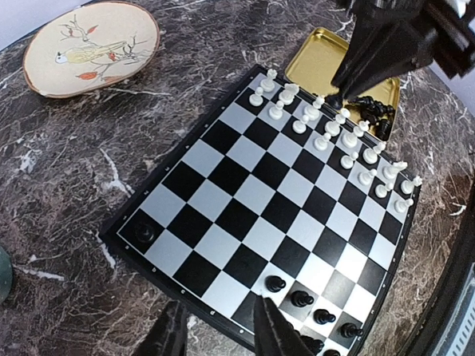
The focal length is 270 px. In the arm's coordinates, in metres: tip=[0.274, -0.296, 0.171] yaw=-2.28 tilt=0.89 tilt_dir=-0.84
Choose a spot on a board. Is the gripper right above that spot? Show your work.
Board: pixel (245, 204)
Going straight down, the gripper lands at: (196, 300)
Gap right in the image ≈ 0.047 m
Gap up in the image ≈ 0.089 m
Image right, in the arm's axes = (cos(yaw), sin(yaw)) = (cos(-2.28), sin(-2.28)) = (-0.651, -0.759)
Image up, in the arm's axes = (-sin(yaw), cos(yaw)) = (0.759, -0.651)
Move = gap right × image right + gap up × image up = 0.047 × (-0.651, -0.759) + 0.089 × (0.759, -0.651) = (0.037, -0.094) m
Goal = tip + move = (0.274, -0.296) + (0.037, -0.094) = (0.311, -0.390) m
Distance to move = √(0.037² + (-0.094)²) = 0.101 m
Lined up (within 0.02 m)? 0.101 ≥ 0.02, so no
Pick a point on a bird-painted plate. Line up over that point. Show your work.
Bird-painted plate: pixel (99, 44)
Going straight down, the gripper lands at: (196, 300)
Gap right in the image ≈ -0.144 m
Gap up in the image ≈ 0.315 m
Image right, in the arm's axes = (cos(yaw), sin(yaw)) = (cos(-2.28), sin(-2.28)) = (-0.651, -0.759)
Image up, in the arm's axes = (-sin(yaw), cos(yaw)) = (0.759, -0.651)
Move = gap right × image right + gap up × image up = -0.144 × (-0.651, -0.759) + 0.315 × (0.759, -0.651) = (0.333, -0.096) m
Goal = tip + move = (0.274, -0.296) + (0.333, -0.096) = (0.607, -0.392) m
Distance to move = √(0.333² + (-0.096)²) = 0.347 m
Lined up before moving (within 0.02 m)? 0.347 ≥ 0.02, so no
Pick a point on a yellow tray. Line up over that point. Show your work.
Yellow tray: pixel (312, 69)
Going straight down, the gripper lands at: (196, 300)
Gap right in the image ≈ 0.168 m
Gap up in the image ≈ 0.301 m
Image right, in the arm's axes = (cos(yaw), sin(yaw)) = (cos(-2.28), sin(-2.28)) = (-0.651, -0.759)
Image up, in the arm's axes = (-sin(yaw), cos(yaw)) = (0.759, -0.651)
Move = gap right × image right + gap up × image up = 0.168 × (-0.651, -0.759) + 0.301 × (0.759, -0.651) = (0.119, -0.323) m
Goal = tip + move = (0.274, -0.296) + (0.119, -0.323) = (0.393, -0.619) m
Distance to move = √(0.119² + (-0.323)²) = 0.344 m
Lined up before moving (within 0.02 m)? 0.344 ≥ 0.02, so no
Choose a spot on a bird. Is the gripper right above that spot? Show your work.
Bird: pixel (81, 54)
Going straight down, the gripper lands at: (196, 300)
Gap right in the image ≈ -0.165 m
Gap up in the image ≈ 0.293 m
Image right, in the arm's axes = (cos(yaw), sin(yaw)) = (cos(-2.28), sin(-2.28)) = (-0.651, -0.759)
Image up, in the arm's axes = (-sin(yaw), cos(yaw)) = (0.759, -0.651)
Move = gap right × image right + gap up × image up = -0.165 × (-0.651, -0.759) + 0.293 × (0.759, -0.651) = (0.330, -0.066) m
Goal = tip + move = (0.274, -0.296) + (0.330, -0.066) = (0.604, -0.362) m
Distance to move = √(0.330² + (-0.066)²) = 0.337 m
Lined up (within 0.02 m)? 0.337 ≥ 0.02, so no
